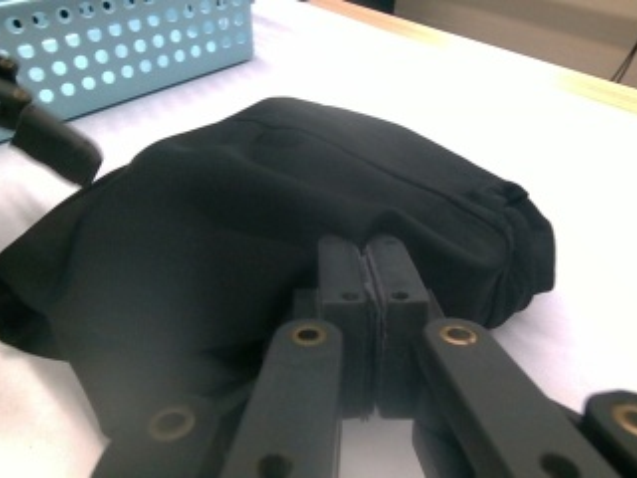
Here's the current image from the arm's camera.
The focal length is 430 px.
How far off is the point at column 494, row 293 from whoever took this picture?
15.4 cm.
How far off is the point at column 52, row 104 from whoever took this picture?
30.3 cm.
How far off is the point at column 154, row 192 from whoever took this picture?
13.6 cm.
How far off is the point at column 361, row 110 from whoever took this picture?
32.6 cm.
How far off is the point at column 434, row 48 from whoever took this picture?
41.1 cm.
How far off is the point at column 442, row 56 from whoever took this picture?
39.7 cm.
